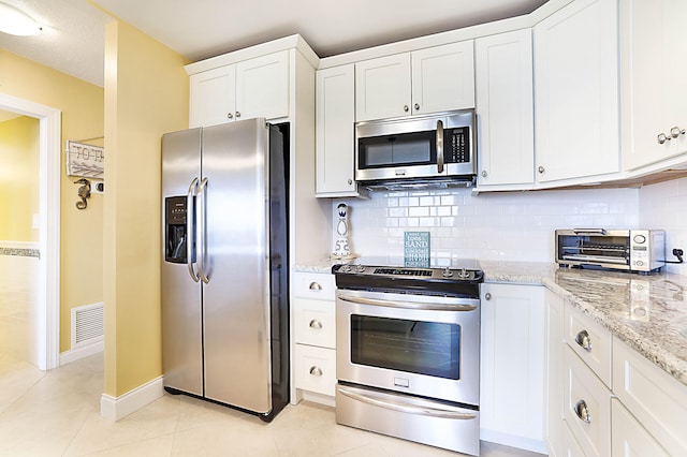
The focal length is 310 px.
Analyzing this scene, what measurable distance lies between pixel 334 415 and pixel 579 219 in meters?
2.02

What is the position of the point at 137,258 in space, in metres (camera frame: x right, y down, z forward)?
(-1.35, 0.19, 2.06)

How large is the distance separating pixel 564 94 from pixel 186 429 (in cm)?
286

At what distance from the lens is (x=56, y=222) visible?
8.57 ft

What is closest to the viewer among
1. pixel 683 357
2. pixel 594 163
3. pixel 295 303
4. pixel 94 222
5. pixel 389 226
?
pixel 683 357

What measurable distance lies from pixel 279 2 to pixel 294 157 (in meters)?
0.89

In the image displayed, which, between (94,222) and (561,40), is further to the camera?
(94,222)

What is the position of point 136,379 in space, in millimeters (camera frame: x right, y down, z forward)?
(-1344, 981, 2037)

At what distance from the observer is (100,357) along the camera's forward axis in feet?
9.35

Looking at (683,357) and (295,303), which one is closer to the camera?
(683,357)

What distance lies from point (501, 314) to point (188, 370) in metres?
1.98

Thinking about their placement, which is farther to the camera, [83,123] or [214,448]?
[83,123]

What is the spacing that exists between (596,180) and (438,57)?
1169mm

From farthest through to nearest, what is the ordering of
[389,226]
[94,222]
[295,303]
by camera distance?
1. [94,222]
2. [389,226]
3. [295,303]

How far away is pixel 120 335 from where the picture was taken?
1.94 m

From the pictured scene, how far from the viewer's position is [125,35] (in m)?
1.97

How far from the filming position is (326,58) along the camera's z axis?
7.45ft

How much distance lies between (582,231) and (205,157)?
2305 mm

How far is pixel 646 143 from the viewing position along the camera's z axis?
1292 millimetres

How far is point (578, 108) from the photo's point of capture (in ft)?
5.45

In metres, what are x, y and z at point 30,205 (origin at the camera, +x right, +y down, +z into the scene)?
(-2.79, -0.21, 2.79)

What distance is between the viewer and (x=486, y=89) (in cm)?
193

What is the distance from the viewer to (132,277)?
2.02m
